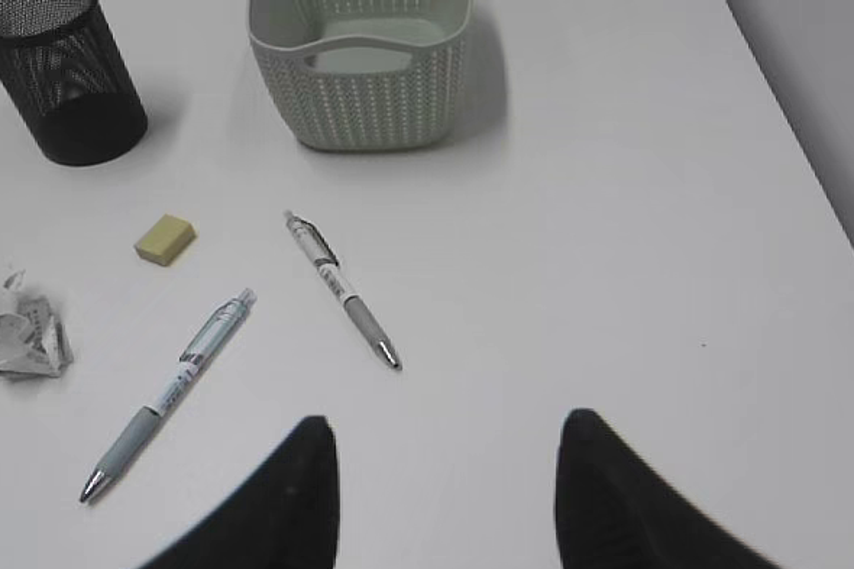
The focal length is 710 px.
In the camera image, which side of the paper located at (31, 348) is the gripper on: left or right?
Right.
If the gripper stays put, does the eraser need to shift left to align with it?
No.
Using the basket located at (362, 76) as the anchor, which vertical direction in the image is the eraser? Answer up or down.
Down.
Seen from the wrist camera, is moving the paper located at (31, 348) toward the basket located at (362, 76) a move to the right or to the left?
Right.
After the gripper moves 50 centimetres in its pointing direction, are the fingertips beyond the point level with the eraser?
Yes.
